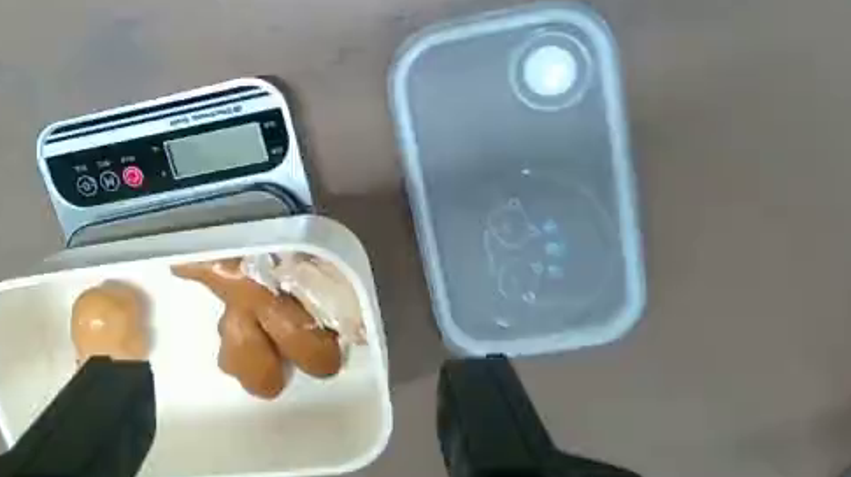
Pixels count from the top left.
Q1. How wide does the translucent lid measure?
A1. Approximately 4.6 inches

